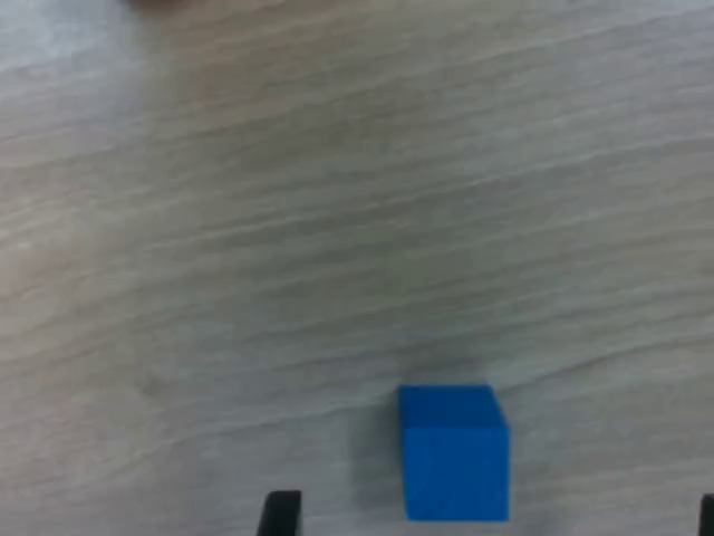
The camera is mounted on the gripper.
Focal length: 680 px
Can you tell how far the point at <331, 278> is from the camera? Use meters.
~0.182 m.
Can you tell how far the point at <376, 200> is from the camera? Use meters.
~0.177 m.
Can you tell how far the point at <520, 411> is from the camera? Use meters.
~0.189 m.
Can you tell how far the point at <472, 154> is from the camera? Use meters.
~0.173 m.
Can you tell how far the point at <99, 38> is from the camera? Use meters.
~0.169 m.
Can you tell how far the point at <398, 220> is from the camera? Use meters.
~0.178 m.
